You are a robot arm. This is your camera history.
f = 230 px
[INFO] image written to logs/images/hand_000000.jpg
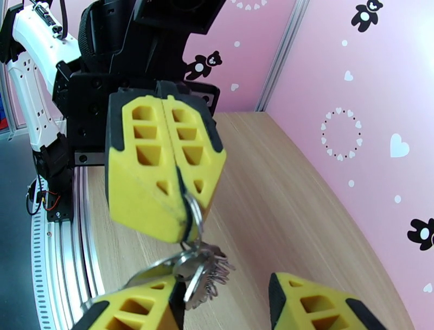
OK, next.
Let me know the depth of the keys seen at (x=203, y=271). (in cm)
I'd estimate 8.3 cm.
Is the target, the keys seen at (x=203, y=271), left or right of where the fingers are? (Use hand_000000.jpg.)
From what I can see, left.
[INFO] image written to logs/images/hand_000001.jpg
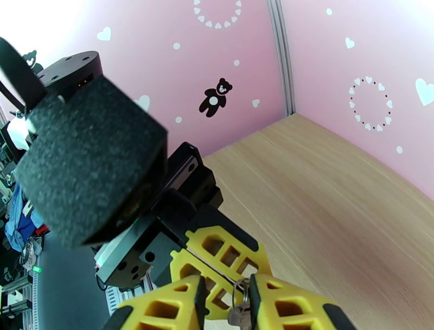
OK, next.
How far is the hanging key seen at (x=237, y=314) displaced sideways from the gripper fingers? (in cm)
Around 0.4 cm to the right.
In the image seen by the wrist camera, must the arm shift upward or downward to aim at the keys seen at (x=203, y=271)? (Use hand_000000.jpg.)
Go up.
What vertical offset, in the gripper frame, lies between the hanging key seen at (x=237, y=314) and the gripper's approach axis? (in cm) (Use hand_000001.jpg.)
About 3.1 cm down.
